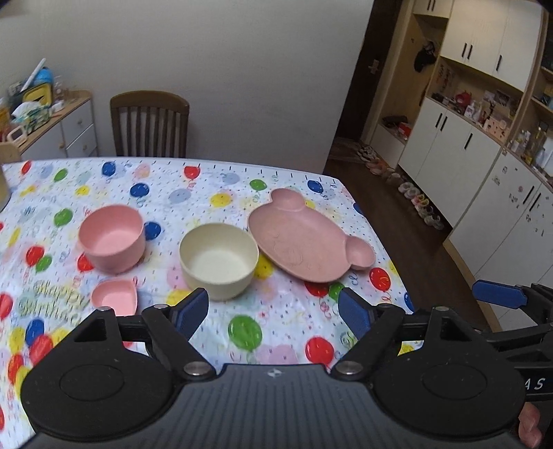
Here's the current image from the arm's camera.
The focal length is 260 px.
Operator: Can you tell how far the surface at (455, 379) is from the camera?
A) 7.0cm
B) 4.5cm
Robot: B
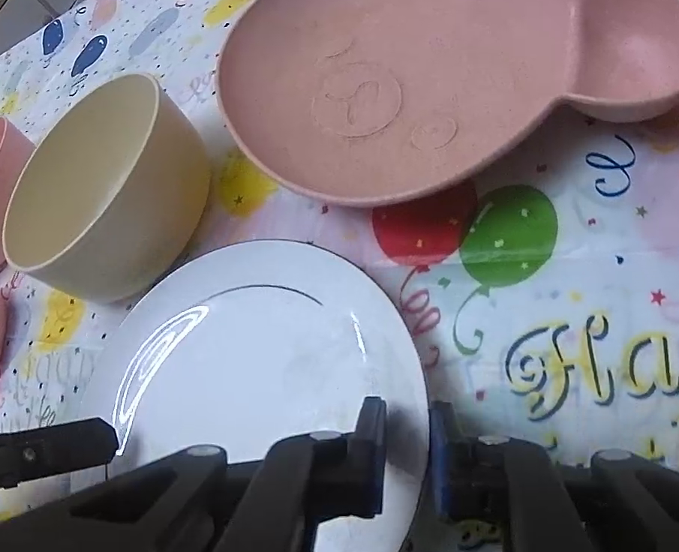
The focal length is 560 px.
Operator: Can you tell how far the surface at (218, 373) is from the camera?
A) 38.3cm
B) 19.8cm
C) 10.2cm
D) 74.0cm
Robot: B
